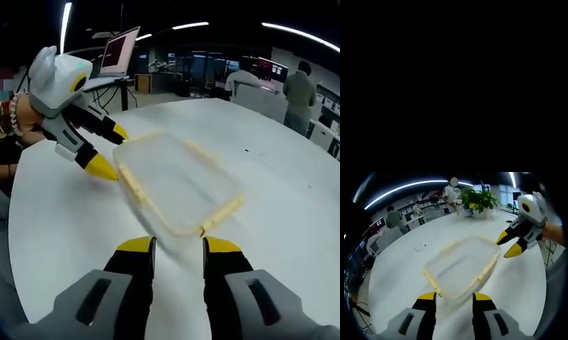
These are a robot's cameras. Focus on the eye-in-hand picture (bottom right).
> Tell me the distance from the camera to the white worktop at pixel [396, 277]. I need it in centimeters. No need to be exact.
23cm
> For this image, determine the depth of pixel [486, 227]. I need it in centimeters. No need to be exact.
43cm
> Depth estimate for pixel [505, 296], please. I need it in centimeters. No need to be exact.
13cm
